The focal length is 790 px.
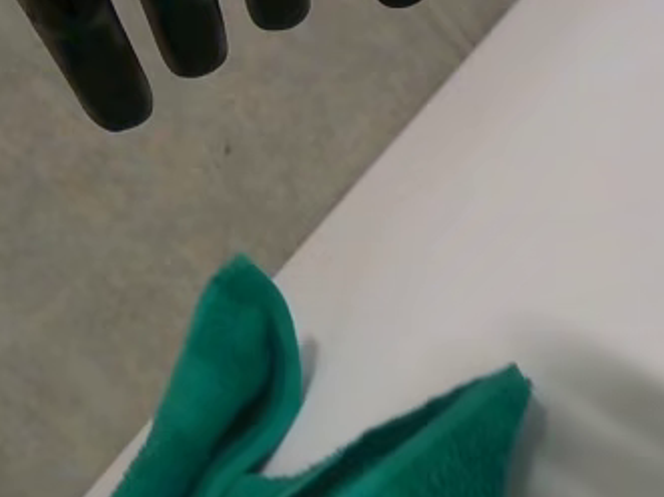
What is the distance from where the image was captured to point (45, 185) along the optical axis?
25.14 inches

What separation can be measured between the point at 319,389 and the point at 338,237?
0.657 feet

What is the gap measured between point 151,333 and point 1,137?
0.618 ft

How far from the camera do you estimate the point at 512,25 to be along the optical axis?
0.66 m

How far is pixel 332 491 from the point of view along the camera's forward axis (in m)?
0.31

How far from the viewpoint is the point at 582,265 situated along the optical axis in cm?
32.8

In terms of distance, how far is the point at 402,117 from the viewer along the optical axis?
696 mm

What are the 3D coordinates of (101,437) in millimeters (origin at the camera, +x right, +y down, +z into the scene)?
(-194, 162, 685)

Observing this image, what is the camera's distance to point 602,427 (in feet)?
0.83

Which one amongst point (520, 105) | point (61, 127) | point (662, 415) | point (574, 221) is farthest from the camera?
point (61, 127)

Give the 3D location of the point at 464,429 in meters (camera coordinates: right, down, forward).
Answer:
(0.046, 0.063, 0.267)

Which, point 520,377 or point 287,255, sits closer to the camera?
point 520,377

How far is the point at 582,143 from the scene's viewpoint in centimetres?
40.6

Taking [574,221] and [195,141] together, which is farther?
[195,141]

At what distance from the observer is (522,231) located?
39.1 cm

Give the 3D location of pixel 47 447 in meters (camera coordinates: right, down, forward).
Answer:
(-0.235, 0.167, 0.676)

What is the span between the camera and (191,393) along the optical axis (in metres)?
0.43

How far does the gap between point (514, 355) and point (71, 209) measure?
1.421 ft

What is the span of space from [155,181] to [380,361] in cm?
31.6

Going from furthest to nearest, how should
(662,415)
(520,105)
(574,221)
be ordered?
(520,105)
(574,221)
(662,415)

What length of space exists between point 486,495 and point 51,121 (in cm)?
48.8

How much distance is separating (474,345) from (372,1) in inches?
16.07

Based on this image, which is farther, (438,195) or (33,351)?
(33,351)
